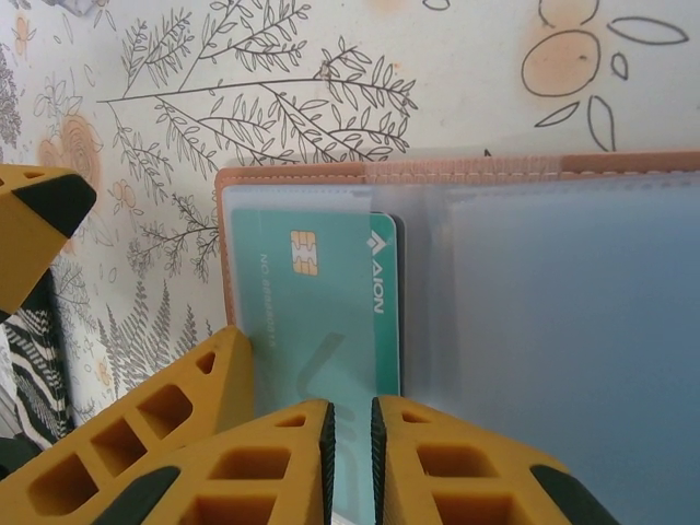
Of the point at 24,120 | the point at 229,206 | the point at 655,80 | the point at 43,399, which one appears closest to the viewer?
the point at 655,80

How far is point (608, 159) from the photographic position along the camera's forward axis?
0.07 meters

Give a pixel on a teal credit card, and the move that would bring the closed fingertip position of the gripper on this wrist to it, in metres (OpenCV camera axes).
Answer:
(317, 317), offset (-0.009, -0.020, 0.016)

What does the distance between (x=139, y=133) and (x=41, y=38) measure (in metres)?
0.10

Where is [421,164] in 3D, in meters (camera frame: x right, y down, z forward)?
(0.016, -0.022, 0.096)

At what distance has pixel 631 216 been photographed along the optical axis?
0.233 ft

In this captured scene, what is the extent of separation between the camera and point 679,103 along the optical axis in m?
0.07

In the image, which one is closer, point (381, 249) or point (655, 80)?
point (655, 80)

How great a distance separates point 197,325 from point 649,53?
0.16m

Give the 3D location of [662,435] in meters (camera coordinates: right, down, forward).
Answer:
(0.053, 0.030, 0.073)

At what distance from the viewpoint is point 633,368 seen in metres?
0.07

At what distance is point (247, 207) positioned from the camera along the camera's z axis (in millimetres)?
117

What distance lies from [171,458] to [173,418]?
0.05m

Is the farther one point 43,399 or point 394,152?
point 43,399

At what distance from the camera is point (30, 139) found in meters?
0.24

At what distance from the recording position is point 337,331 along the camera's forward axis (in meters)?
0.11

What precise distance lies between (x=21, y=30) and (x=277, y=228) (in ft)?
0.70

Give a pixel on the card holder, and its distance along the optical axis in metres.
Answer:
(459, 166), 0.090 metres

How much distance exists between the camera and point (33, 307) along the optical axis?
264mm
